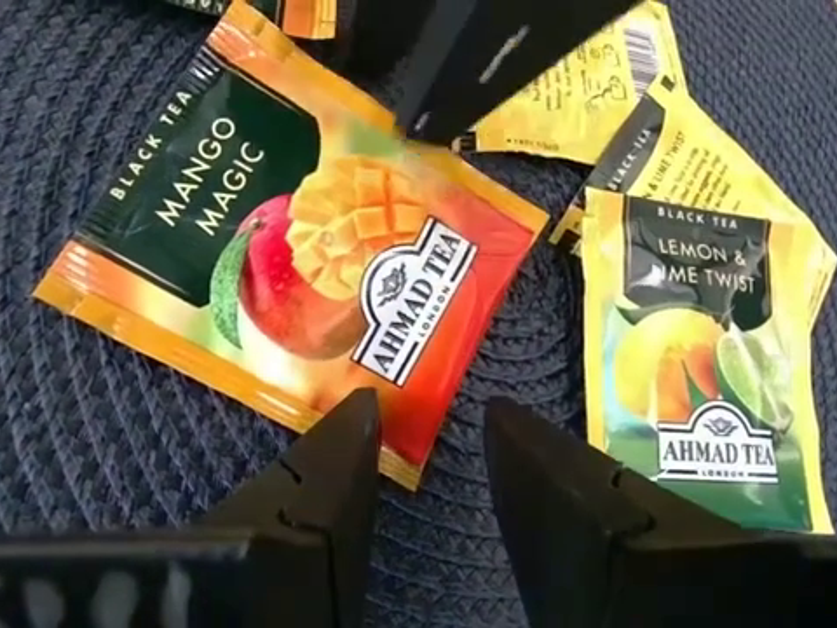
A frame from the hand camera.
Prompt: distance from camera to the orange tea packet seen at (295, 252)?
Response: ~9.9 cm

Prompt: Where do I need to move, side to side and up and down, to be pointing at the orange tea packet seen at (295, 252)?
Response: left: 2.5 cm; up: 3.3 cm

